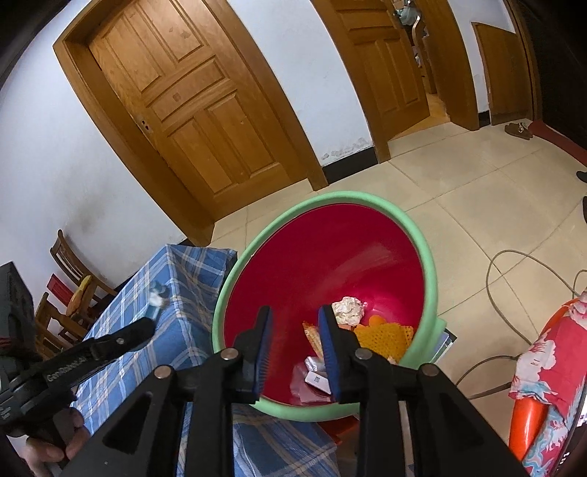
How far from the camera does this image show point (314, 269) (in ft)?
1.169

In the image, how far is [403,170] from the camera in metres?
1.111

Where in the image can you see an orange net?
[383, 336]

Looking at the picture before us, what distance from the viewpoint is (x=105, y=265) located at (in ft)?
4.716

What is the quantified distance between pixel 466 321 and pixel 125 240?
199.8 cm

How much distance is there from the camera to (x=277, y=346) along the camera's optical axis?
1.108ft

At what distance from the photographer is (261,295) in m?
0.316

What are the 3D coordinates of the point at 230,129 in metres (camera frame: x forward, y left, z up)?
(1.198, 0.389, 0.778)

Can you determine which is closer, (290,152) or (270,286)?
(270,286)

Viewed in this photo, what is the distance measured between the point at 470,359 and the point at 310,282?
21.72 inches

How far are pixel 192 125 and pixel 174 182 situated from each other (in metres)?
0.399

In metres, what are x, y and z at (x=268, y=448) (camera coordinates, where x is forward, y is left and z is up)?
(0.141, 0.022, -0.167)

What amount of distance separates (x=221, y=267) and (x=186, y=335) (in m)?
0.303

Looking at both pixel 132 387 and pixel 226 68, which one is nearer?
pixel 132 387

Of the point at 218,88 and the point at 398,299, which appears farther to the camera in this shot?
the point at 218,88

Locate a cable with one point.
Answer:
(513,251)

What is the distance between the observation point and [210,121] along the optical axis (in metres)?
1.140

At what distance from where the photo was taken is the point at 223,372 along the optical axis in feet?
0.217

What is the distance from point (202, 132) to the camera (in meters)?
1.181
